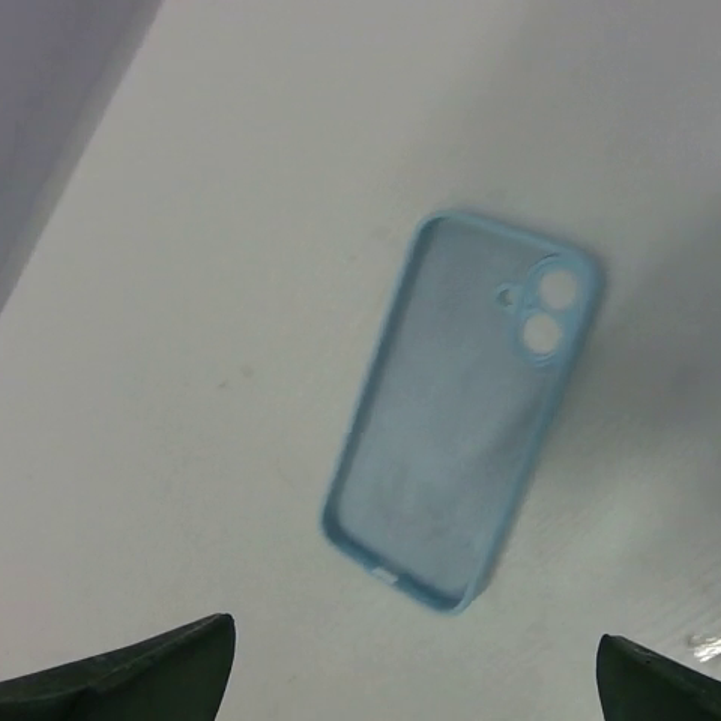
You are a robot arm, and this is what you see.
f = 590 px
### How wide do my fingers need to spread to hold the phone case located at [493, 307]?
Close to 2.9 inches.

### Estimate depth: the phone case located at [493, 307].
Roughly 8.5 inches.

